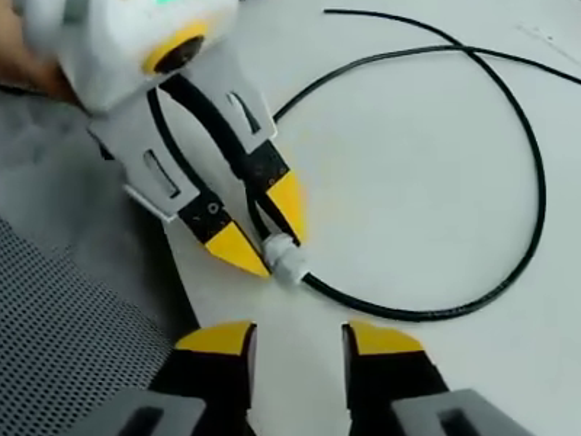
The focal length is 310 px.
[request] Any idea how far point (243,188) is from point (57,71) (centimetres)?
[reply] 16.0
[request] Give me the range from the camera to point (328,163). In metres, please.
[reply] 0.234
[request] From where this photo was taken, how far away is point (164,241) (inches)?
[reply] 9.5
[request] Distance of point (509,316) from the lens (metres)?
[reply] 0.147
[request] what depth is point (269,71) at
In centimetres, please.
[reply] 32.4
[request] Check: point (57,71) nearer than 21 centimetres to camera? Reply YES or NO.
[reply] YES
